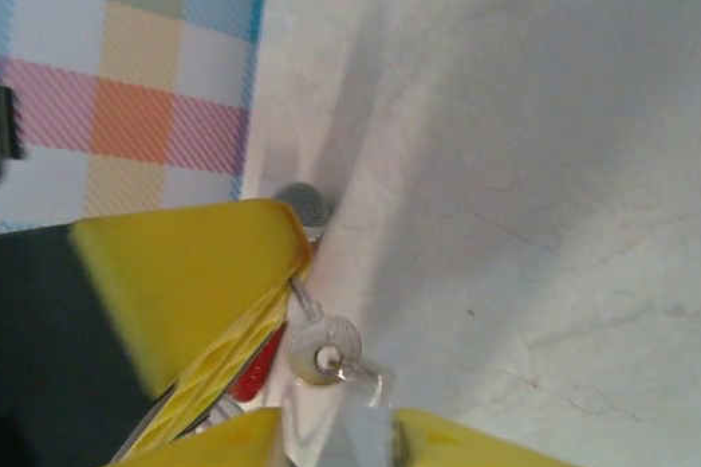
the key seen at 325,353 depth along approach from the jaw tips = 0.018 m
